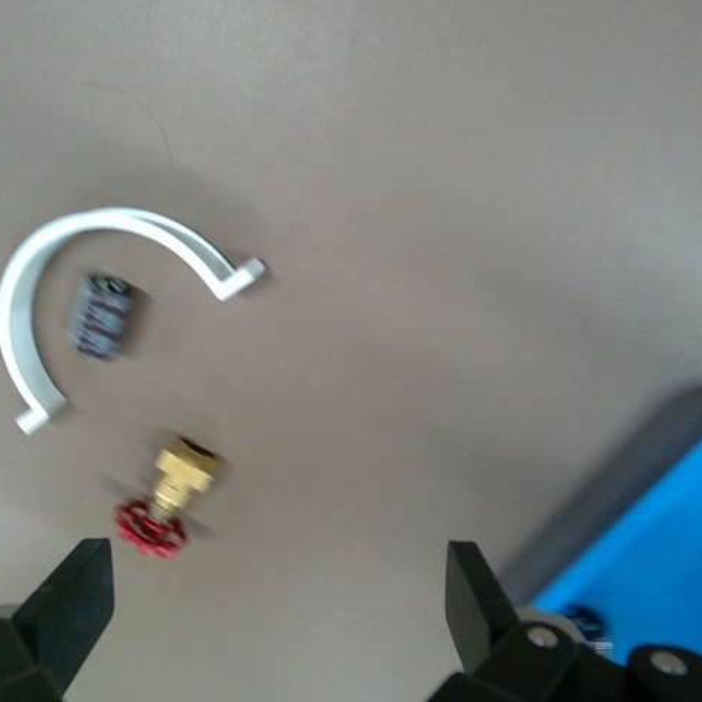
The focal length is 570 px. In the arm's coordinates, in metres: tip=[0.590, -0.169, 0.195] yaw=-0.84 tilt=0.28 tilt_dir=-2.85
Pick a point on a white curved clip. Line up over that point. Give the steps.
White curved clip: pixel (224, 278)
Spot straight below the gripper: (336, 348)
Offset right in the picture ≈ -0.062 m
Offset up in the picture ≈ 0.048 m
Picture right, in the arm's axes = (cos(yaw), sin(yaw)) = (cos(-0.84), sin(-0.84)) = (0.667, -0.745)
Picture up, in the arm's axes = (-sin(yaw), cos(yaw)) = (0.745, 0.667)
Move = offset right · picture right + offset up · picture up = -0.062 · (0.667, -0.745) + 0.048 · (0.745, 0.667) = (-0.006, 0.078) m
Target = tip + move = (0.590, -0.169) + (-0.006, 0.078) = (0.584, -0.091) m
Distance to move = √((-0.006)² + 0.078²) = 0.078 m
Lined up before the move (within 0.02 m)? 0.078 ≥ 0.02, so no
